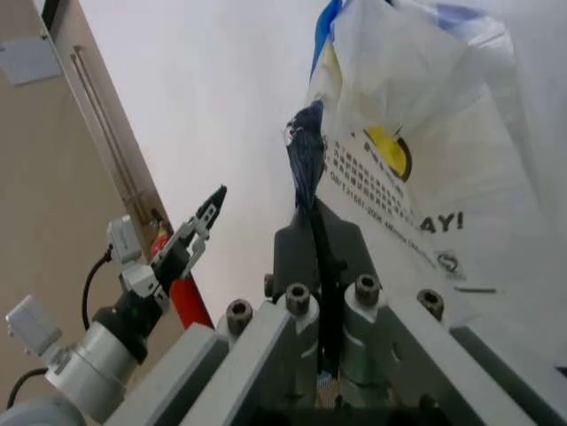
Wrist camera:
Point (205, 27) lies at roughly 628 millimetres from the camera.
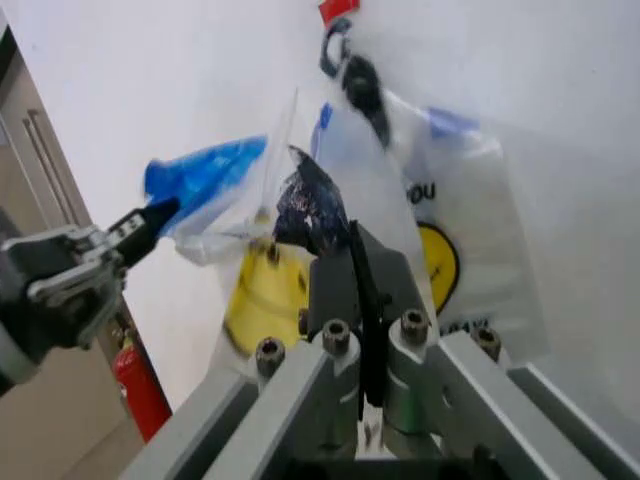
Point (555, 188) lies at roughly 393 millimetres from the camera.
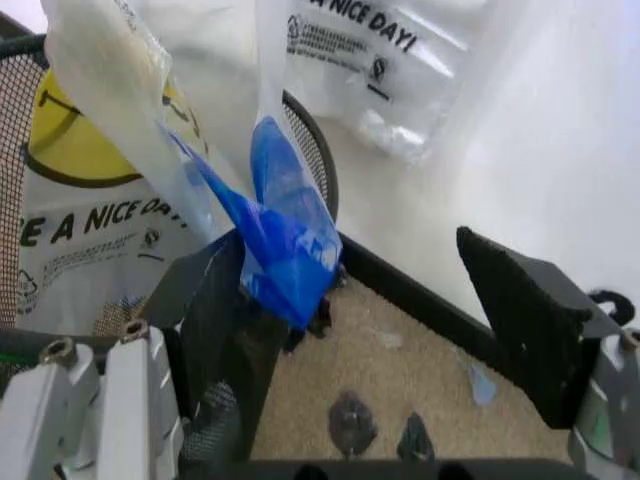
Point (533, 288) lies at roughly 96 millimetres from the camera.
